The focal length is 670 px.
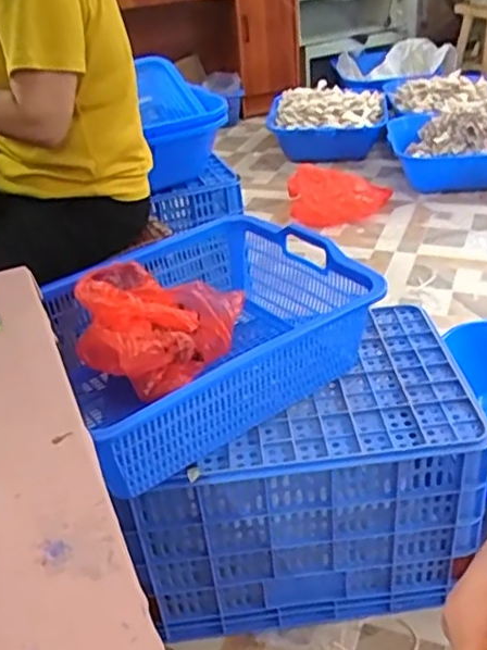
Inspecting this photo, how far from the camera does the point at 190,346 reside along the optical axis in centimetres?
97.9

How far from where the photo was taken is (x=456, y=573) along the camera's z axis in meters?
1.07

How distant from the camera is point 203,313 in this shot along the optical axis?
1.06m

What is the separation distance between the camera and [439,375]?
1.07 m

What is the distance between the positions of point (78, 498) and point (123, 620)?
11.1 centimetres

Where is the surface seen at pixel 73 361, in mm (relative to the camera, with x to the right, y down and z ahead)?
(-284, 61, 1131)

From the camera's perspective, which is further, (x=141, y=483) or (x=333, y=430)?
(x=333, y=430)

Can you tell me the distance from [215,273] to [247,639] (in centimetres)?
63.9

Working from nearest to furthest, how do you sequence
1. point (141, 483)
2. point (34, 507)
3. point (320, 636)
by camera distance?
point (34, 507) → point (141, 483) → point (320, 636)

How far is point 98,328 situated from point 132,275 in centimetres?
14.5

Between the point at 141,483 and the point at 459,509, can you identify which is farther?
the point at 459,509

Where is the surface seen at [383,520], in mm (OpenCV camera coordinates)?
(216, 301, 1017)

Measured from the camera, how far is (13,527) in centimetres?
45.1

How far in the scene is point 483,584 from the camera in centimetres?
28.4

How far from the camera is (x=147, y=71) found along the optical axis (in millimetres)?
1811

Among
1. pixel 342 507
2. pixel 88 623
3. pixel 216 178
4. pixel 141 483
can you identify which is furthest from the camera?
pixel 216 178

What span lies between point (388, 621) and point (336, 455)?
1.215 feet

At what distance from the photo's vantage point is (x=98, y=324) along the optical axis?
1041mm

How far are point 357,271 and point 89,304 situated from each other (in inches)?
16.15

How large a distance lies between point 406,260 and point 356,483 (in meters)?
1.30

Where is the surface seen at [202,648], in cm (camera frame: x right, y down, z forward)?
(-6.9, 54.5, 110.9)

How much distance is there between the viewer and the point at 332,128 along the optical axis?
2.75m

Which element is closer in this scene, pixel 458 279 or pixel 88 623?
pixel 88 623
